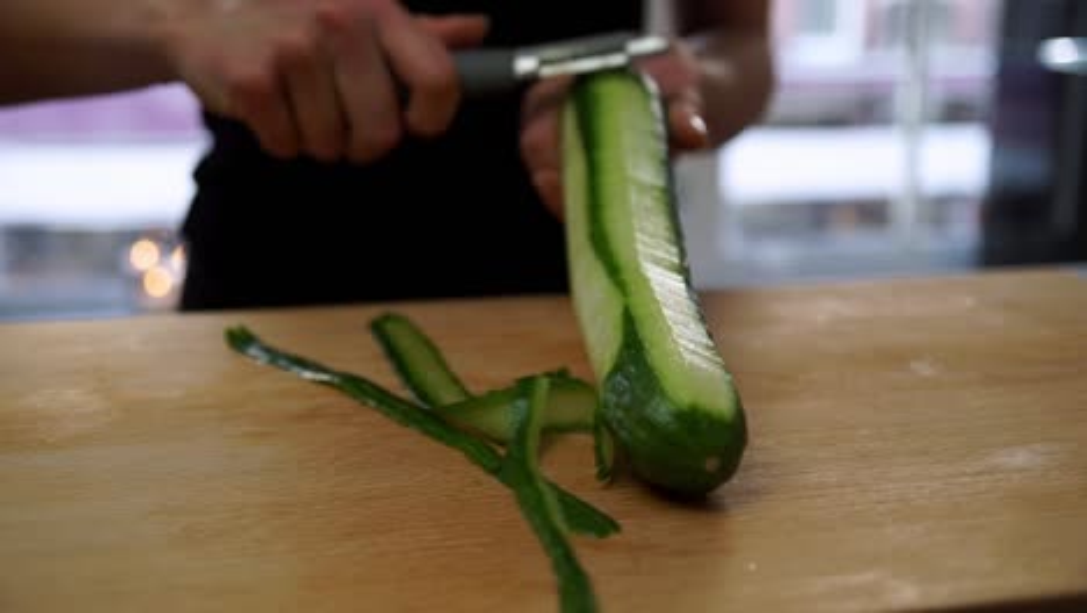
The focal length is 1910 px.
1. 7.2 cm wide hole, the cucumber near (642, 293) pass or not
yes
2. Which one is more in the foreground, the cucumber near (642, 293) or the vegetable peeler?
cucumber
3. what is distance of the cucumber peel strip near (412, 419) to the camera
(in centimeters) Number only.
83.0
